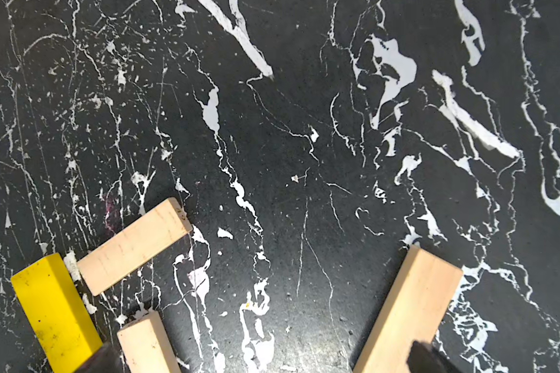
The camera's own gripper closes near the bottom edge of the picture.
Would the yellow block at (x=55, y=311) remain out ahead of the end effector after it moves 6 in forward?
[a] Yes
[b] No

[b] No

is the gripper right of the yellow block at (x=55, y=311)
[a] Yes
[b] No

[a] Yes

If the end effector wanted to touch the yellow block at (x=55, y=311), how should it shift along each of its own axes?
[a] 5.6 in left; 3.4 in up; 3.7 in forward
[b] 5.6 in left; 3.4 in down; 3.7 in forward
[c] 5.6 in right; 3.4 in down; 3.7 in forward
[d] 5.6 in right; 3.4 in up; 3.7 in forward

[b] 5.6 in left; 3.4 in down; 3.7 in forward

